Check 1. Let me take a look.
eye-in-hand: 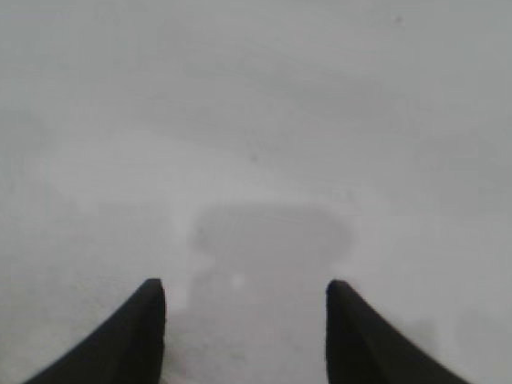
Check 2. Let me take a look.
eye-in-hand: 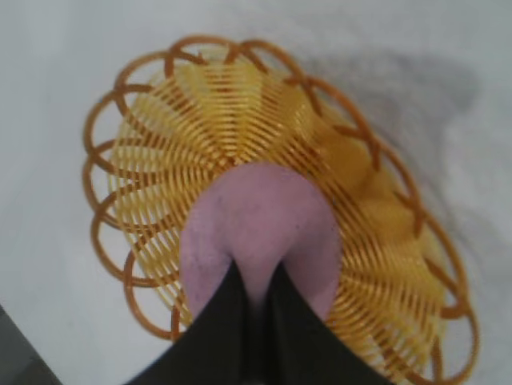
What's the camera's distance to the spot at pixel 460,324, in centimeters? 17.9 cm
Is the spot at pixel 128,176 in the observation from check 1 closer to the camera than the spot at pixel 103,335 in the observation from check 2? no
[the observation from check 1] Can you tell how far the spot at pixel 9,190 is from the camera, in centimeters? 30.2 cm
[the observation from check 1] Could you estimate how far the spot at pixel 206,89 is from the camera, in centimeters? 31.5 cm
